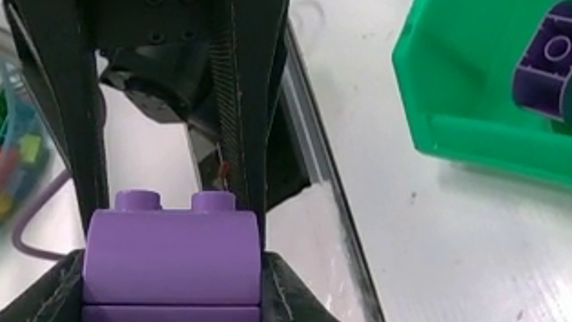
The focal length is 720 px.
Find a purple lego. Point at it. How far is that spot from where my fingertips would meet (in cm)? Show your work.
Where the fingertips would meet: at (176, 263), depth ~ 14.9 cm
Purple lego: at (545, 86), depth ~ 36.2 cm
Forward = object depth - fingertip depth = 36.2 - 14.9 = 21.3 cm
Right of the fingertips ~ 18.0 cm
Down from the fingertips ~ -6.3 cm
Distance = sqrt(forward**2 + right**2 + down**2) = sqrt(21.3**2 + 18.0**2 + (-6.3)**2) = 28.6 cm
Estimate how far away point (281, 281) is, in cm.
12.0
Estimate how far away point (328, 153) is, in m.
0.527
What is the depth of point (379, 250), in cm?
45.9
